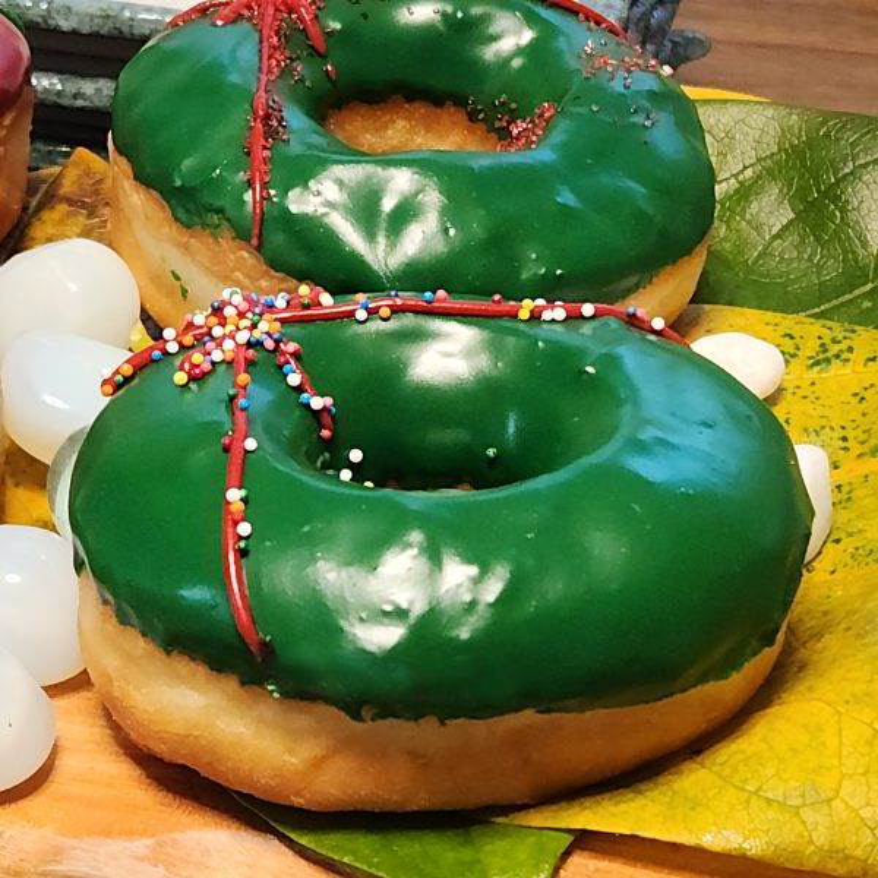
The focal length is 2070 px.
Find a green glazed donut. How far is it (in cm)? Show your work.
Position in the image: (445, 569)
Endpoints: (70, 517), (808, 523)
Size in the image = √((808 - 70)² + (523 - 517)²) = 738 px
Actual size ≈ 9.1 cm
Distance = focal length · actual size / size in the image = 2070 · 9.1 / 738 = 25.5 cm
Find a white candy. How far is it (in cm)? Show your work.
Position in the image: (817, 493)
Endpoints: (812, 445), (820, 549)
Size in the image = √((820 - 812)² + (549 - 445)²) = 104 px
Actual size ≈ 1.5 cm
Distance = focal length · actual size / size in the image = 2070 · 1.5 / 104 = 29.9 cm
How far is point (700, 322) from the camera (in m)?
0.360
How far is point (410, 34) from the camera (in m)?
0.351
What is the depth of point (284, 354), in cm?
28.0
